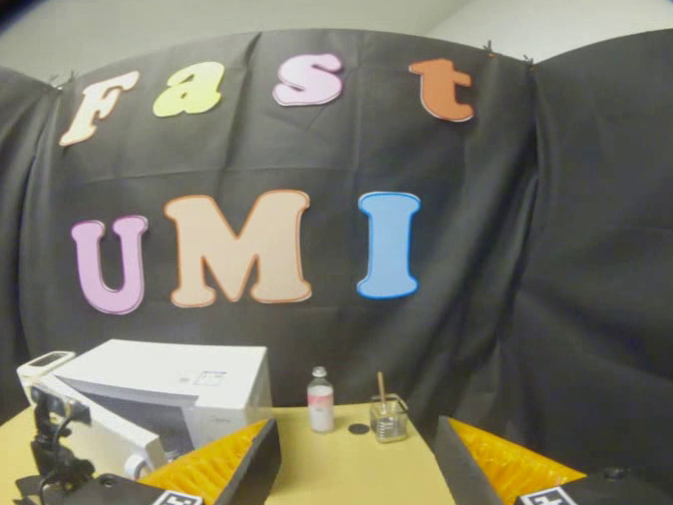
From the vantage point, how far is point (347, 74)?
2.722 ft

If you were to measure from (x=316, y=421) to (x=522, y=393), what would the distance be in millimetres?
662

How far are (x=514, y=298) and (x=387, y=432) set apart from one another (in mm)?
607

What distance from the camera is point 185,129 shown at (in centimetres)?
78.8

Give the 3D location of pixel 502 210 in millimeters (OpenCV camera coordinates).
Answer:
(483, -155, 851)

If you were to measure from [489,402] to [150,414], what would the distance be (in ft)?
3.35

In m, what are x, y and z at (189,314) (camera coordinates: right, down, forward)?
(-0.404, 0.181, 0.795)

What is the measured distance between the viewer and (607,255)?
22.87 inches

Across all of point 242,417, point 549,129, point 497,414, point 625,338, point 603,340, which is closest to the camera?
point 242,417

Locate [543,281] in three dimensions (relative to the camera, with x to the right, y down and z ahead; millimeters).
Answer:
(601, 80, 787)

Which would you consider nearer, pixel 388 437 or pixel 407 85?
pixel 388 437

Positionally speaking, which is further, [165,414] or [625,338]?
[625,338]

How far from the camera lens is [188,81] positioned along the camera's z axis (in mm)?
787

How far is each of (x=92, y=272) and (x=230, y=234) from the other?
460 millimetres

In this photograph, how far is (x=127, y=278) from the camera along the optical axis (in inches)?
30.03

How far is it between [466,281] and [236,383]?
2.253 ft

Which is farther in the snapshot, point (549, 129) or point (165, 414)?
point (549, 129)

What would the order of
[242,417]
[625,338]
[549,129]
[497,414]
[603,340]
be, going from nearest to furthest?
[242,417]
[625,338]
[603,340]
[549,129]
[497,414]

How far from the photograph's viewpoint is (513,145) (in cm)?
82.8

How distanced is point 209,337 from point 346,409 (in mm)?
457

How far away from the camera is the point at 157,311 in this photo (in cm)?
78.3

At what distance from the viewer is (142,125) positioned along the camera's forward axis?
2.523 feet

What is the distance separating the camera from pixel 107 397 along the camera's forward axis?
0.41m
